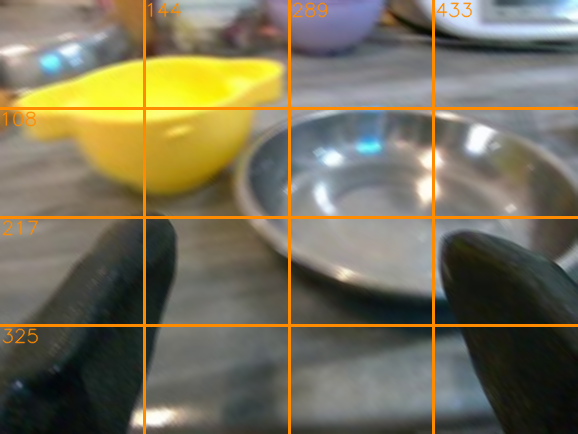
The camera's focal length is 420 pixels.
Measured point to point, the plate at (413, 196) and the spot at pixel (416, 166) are 2.4 centimetres apart.
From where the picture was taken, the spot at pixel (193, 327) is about 17.7 centimetres away.
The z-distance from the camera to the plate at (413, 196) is 24.3 centimetres.
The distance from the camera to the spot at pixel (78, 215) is 24.2 centimetres.
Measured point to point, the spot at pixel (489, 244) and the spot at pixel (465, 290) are 1.1 centimetres apart.
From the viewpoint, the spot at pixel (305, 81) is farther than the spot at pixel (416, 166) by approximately 15.8 centimetres.
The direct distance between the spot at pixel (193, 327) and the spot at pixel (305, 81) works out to 30.4 centimetres.
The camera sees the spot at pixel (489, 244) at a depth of 8.6 centimetres.
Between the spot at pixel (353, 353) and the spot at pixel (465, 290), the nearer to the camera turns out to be the spot at pixel (465, 290).
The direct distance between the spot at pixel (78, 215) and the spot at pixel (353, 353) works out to 17.6 centimetres.
